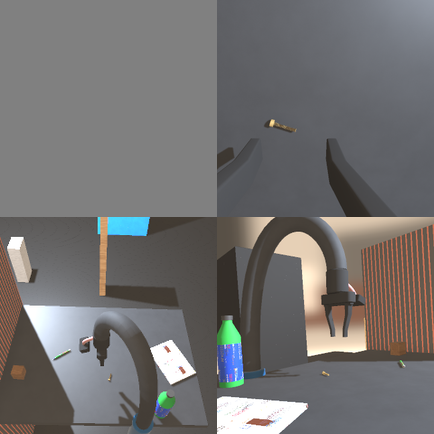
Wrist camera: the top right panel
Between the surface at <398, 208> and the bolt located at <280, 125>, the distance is 23.9cm.
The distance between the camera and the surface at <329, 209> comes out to 29.4cm.
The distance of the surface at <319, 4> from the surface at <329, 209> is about 29.7cm.
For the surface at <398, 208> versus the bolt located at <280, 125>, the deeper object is the surface at <398, 208>.
